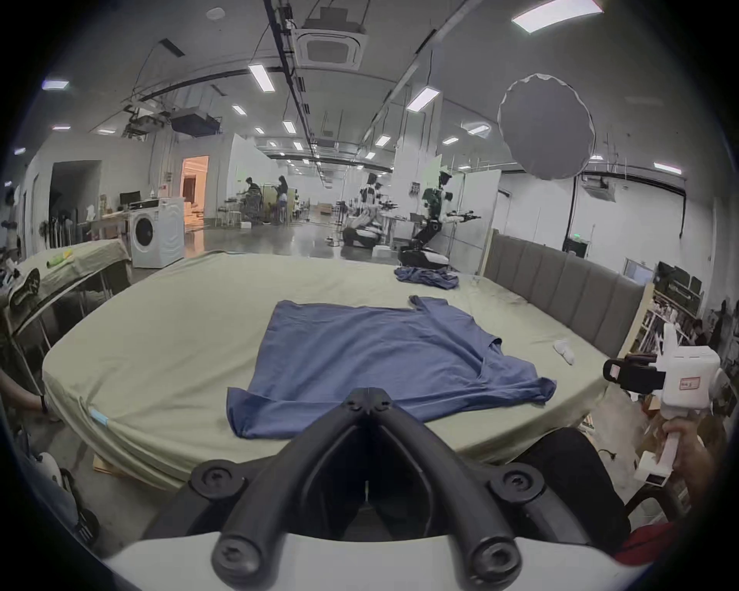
Is the spot at <288, 333> more than 0.2m from where the picture was taken? Return a boolean. True
does the camera sit more than 9m from the spot at <350, 115>
Return a boolean. False
Is the spot at <356, 345> farther from the camera than the spot at <520, 300>? Return a boolean. False
Find the distance between the spot at <405, 134> and the camera. (Unit: metres) 5.309m.
Which one's nearer, the spot at <545, 355> or the spot at <414, 109>? The spot at <545, 355>.
